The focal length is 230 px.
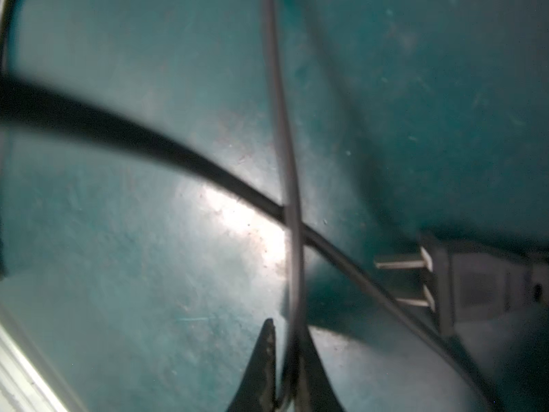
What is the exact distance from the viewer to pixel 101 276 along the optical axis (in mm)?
154

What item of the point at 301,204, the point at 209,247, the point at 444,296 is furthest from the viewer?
the point at 209,247

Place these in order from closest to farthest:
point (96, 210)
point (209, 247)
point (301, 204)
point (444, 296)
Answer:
point (444, 296)
point (301, 204)
point (209, 247)
point (96, 210)

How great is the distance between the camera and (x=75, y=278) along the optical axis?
0.165 metres

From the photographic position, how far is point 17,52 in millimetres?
139

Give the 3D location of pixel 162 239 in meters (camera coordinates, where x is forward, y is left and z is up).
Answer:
(0.127, 0.060, -0.017)

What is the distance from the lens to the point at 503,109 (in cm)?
6.7

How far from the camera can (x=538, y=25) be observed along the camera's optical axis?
60 millimetres

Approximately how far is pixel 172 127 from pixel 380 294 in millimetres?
113

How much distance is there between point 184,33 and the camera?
99mm

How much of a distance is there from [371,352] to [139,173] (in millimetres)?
136

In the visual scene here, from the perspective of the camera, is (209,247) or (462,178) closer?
(462,178)

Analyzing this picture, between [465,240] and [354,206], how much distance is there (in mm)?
36

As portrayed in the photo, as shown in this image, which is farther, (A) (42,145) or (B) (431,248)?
(A) (42,145)

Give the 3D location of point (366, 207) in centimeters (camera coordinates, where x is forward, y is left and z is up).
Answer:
(8.6, -3.5, -0.1)

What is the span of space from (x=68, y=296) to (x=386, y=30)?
23.8 cm

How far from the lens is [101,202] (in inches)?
5.47

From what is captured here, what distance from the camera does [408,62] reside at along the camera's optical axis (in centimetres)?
7.3

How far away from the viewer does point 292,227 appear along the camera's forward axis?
0.308 ft

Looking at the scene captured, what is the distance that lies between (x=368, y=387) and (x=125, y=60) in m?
0.179

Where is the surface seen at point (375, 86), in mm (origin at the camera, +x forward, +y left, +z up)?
(77, -35, 38)

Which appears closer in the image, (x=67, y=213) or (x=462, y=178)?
(x=462, y=178)

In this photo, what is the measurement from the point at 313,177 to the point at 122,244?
0.394 ft
